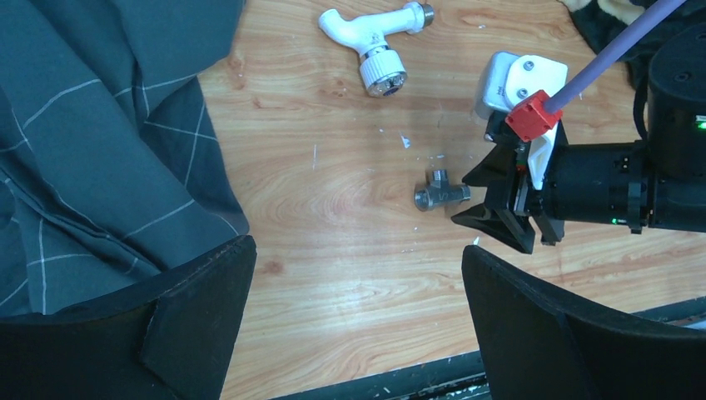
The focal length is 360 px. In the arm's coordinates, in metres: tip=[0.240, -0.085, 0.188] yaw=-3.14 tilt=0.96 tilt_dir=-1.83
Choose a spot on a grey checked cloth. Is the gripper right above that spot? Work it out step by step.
Grey checked cloth: at (118, 203)
Spot straight below the gripper: (288, 231)
Gap right in the image ≈ -0.118 m
Gap up in the image ≈ 0.019 m
Image right, in the arm's axes = (cos(yaw), sin(yaw)) = (cos(-3.14), sin(-3.14)) = (-1.000, -0.002)
Image up, in the arm's axes = (-sin(yaw), cos(yaw)) = (0.002, -1.000)
Move = gap right * image right + gap up * image up = -0.118 * (-1.000, -0.002) + 0.019 * (0.002, -1.000) = (0.118, -0.019) m
Goal = tip + move = (0.240, -0.085) + (0.118, -0.019) = (0.358, -0.104) m
Length of the move = sqrt(0.118^2 + (-0.019)^2) = 0.120 m
Lined up (within 0.02 m)? 0.120 >= 0.02, so no
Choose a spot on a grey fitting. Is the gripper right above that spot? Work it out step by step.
Grey fitting: at (440, 195)
Spot straight below the gripper: (288, 231)
Gap right in the image ≈ 0.140 m
Gap up in the image ≈ 0.037 m
Image right, in the arm's axes = (cos(yaw), sin(yaw)) = (cos(-3.14), sin(-3.14)) = (-1.000, -0.002)
Image up, in the arm's axes = (-sin(yaw), cos(yaw)) = (0.002, -1.000)
Move = gap right * image right + gap up * image up = 0.140 * (-1.000, -0.002) + 0.037 * (0.002, -1.000) = (-0.140, -0.037) m
Goal = tip + move = (0.240, -0.085) + (-0.140, -0.037) = (0.100, -0.122) m
Length of the move = sqrt((-0.140)^2 + (-0.037)^2) = 0.145 m
Lined up (within 0.02 m)? 0.145 >= 0.02, so no
